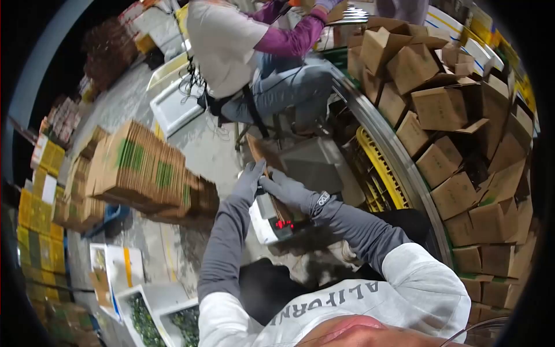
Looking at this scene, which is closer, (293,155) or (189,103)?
(293,155)

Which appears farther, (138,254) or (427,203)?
(138,254)

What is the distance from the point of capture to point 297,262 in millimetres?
729

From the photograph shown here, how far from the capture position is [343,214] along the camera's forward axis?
346 millimetres

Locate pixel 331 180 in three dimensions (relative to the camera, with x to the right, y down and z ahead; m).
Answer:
(0.213, 0.006, 0.638)

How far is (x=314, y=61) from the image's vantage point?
0.622 m

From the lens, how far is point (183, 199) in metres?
0.649

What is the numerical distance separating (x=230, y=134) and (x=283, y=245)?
2.370 feet

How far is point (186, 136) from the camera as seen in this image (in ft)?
3.782

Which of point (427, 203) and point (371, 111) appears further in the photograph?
point (371, 111)

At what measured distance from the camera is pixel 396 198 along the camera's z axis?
47.0 centimetres

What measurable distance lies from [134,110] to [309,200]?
231.2cm

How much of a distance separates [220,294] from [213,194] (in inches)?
26.74

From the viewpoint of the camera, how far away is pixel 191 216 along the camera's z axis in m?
0.731

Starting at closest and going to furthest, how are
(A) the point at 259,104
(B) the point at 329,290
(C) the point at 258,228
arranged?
1. (B) the point at 329,290
2. (A) the point at 259,104
3. (C) the point at 258,228

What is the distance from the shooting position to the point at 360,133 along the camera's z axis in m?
0.570

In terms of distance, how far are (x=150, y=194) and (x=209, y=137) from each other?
0.696 m

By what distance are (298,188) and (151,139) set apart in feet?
1.605

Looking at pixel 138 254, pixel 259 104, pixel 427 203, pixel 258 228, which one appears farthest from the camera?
pixel 138 254

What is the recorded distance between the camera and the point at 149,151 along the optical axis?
18.09 inches

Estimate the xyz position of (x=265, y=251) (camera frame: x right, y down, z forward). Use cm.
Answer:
(-3.8, 34.5, 78.7)

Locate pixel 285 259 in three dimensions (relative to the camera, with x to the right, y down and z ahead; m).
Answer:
(0.055, 0.372, 0.751)

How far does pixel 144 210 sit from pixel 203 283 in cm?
51.1
